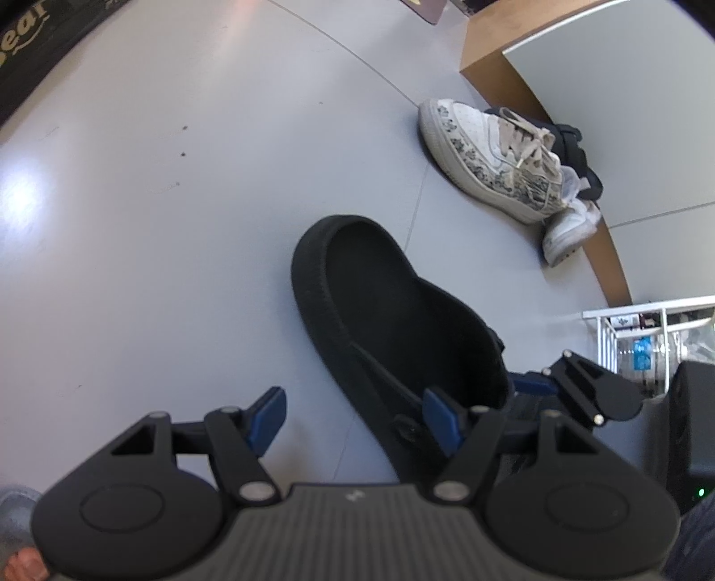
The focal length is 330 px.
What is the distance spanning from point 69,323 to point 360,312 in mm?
195

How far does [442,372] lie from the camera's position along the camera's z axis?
249 millimetres

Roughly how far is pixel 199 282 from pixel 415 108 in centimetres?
33.7

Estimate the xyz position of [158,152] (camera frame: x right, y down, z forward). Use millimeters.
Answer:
(-135, -114, 178)

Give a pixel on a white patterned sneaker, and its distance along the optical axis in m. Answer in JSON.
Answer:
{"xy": [491, 157], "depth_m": 0.336}

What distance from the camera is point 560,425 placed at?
79 mm

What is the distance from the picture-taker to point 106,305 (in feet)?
0.507

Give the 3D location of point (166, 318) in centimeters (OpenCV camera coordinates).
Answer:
(-11.4, 0.1, 17.7)

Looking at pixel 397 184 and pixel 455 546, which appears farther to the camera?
pixel 397 184

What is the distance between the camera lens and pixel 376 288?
24.2 centimetres

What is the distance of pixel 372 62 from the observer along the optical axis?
320mm

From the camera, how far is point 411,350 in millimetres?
247

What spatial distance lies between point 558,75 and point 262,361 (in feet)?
2.032

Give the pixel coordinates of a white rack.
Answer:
(626,340)

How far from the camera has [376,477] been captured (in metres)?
0.252

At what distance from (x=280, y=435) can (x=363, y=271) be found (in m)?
0.129

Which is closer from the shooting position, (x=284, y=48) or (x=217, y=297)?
(x=217, y=297)

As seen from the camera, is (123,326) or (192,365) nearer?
(123,326)

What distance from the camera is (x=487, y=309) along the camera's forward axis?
37.6 centimetres

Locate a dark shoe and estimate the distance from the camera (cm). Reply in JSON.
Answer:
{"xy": [576, 153], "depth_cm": 39.9}
